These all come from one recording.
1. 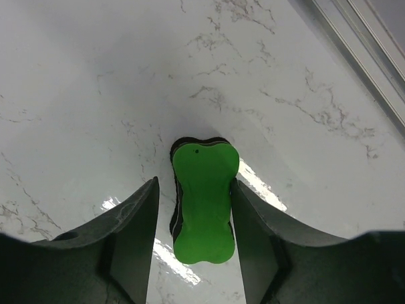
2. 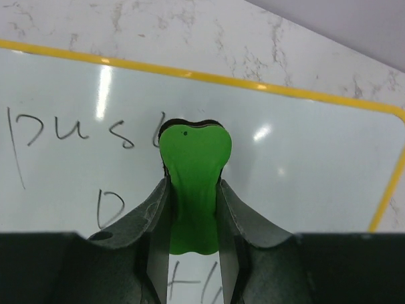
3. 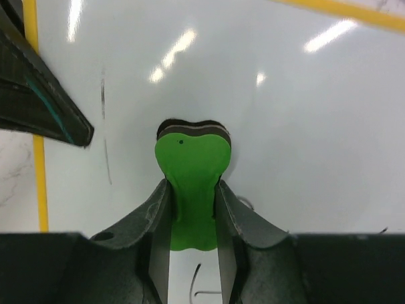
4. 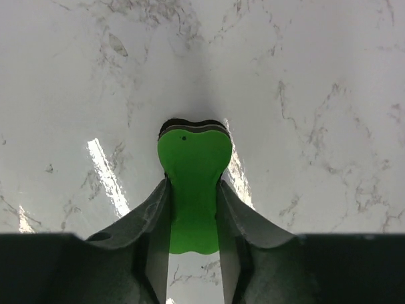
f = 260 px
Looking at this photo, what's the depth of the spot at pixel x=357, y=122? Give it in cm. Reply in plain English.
Maybe 15.3 cm.
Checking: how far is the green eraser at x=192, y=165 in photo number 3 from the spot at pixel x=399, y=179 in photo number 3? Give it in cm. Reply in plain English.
That's roughly 12.0 cm.
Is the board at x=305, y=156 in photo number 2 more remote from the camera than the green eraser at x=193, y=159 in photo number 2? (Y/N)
Y
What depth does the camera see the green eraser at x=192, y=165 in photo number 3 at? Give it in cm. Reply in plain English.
Around 12.9 cm.
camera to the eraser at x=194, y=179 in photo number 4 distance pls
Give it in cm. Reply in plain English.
Depth: 13.5 cm.
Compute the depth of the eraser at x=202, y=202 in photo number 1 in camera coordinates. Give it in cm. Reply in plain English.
I'd say 14.6 cm.
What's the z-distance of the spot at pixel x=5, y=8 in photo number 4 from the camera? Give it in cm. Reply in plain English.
Depth: 12.8 cm.
